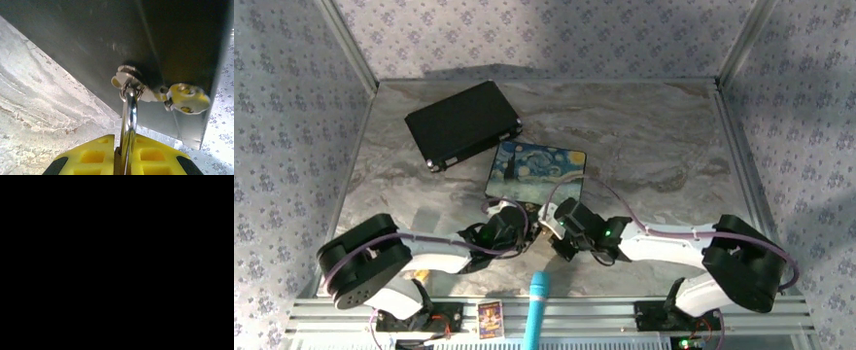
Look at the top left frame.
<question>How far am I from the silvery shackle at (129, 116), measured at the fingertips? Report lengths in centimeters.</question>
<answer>4.0 centimeters from the fingertips.</answer>
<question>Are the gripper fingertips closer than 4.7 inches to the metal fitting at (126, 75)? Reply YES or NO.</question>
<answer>YES</answer>
